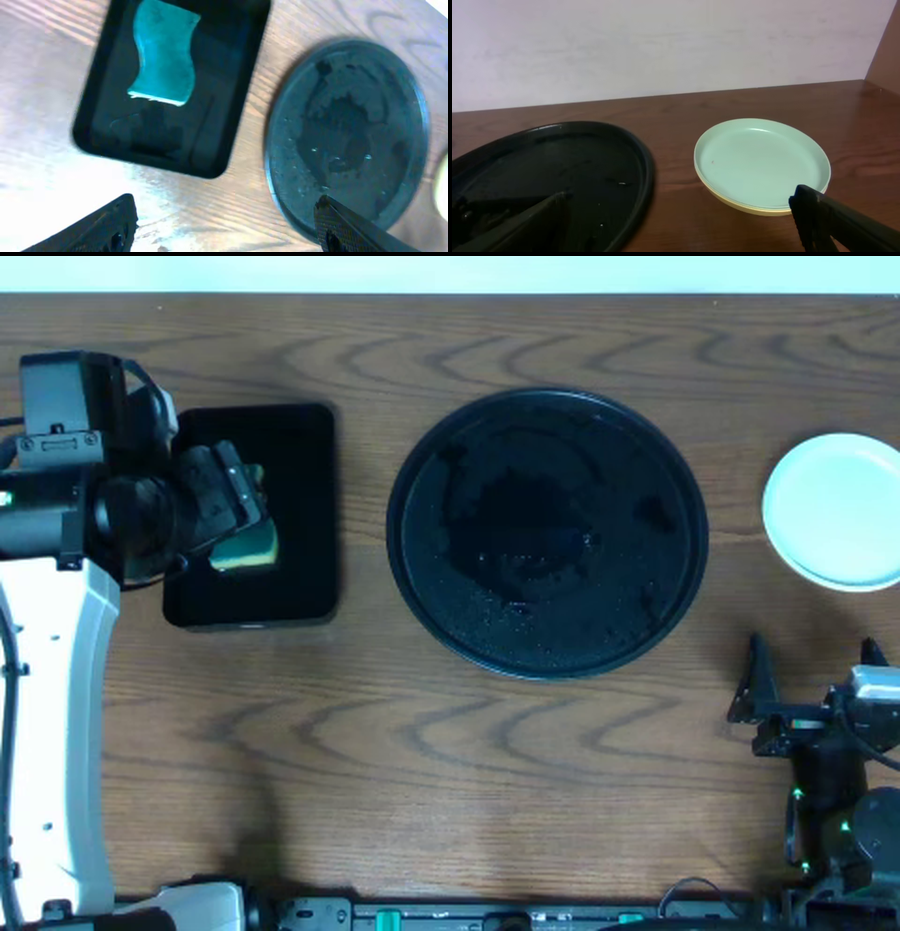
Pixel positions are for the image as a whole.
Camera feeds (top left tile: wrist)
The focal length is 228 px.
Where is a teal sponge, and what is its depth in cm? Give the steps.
Pixel: (162, 53)
Edges: (137, 50), (190, 55)
Apparent size = √((190 - 137)² + (55 - 50)²) = 53 px
Actual size ≈ 6.4 cm
Depth = focal length × actual size / apparent size = 228 × 6.4 / 53 = 27.5 cm
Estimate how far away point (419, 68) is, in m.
0.456
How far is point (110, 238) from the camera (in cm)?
7.9
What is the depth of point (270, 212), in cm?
36.8
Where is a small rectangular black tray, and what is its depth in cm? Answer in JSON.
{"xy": [230, 91], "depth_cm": 33.4}
